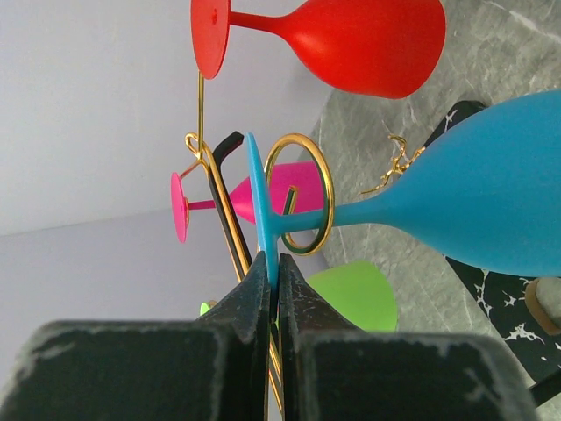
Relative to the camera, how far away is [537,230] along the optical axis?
0.120 m

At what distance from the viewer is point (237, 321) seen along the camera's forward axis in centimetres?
7.6

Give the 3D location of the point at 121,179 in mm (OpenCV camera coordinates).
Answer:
(-258, -54, 558)

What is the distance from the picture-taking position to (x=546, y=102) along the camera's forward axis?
0.126 metres

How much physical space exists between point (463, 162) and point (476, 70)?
0.287 metres

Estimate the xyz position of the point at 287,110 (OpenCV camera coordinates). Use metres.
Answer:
(0.012, -0.171, 0.572)

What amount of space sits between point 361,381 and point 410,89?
11.21 inches

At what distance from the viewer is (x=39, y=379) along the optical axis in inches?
1.20

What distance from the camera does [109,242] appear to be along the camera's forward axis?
0.598 meters

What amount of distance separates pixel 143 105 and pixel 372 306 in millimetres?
384

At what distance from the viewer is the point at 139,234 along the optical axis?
62.2 centimetres

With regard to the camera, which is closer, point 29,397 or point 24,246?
point 29,397

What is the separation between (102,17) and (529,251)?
41.8 cm

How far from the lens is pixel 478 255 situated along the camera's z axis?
135mm

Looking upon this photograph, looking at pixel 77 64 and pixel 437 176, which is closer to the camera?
pixel 437 176

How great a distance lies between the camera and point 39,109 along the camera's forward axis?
1.339 ft

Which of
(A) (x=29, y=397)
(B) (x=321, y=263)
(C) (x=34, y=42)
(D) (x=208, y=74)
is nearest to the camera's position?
(A) (x=29, y=397)
